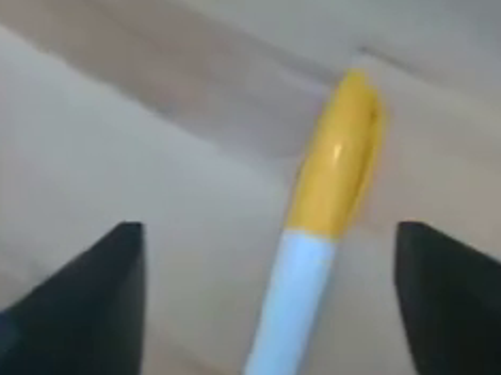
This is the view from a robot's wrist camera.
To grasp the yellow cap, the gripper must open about 1.5 cm.
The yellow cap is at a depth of 15.5 cm.
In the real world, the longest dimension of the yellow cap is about 3.8 cm.
